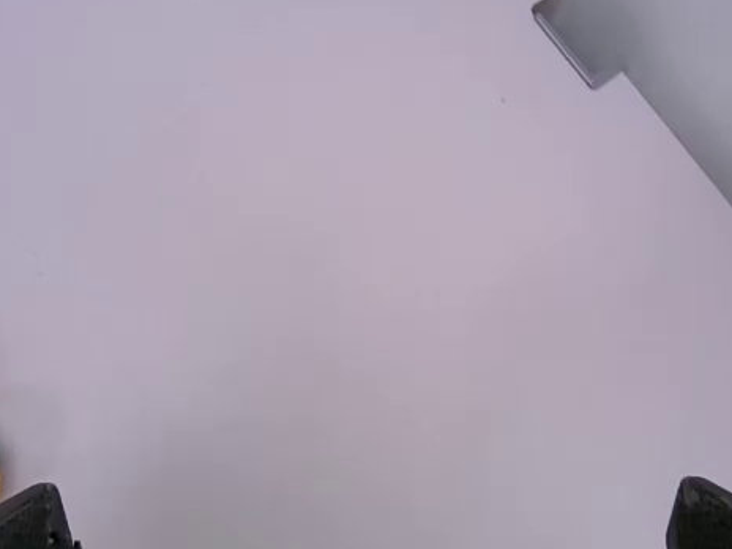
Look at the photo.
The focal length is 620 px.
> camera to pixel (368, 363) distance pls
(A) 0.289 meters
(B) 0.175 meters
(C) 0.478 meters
(A) 0.289 meters
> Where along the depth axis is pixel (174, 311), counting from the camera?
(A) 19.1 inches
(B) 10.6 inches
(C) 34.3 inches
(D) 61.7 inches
(B) 10.6 inches
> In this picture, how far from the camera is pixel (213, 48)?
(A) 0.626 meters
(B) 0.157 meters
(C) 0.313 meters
(C) 0.313 meters
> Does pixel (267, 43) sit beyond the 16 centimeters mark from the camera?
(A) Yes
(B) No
(A) Yes
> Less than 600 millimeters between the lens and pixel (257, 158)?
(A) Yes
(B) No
(A) Yes
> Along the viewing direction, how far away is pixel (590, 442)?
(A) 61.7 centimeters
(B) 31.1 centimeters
(B) 31.1 centimeters
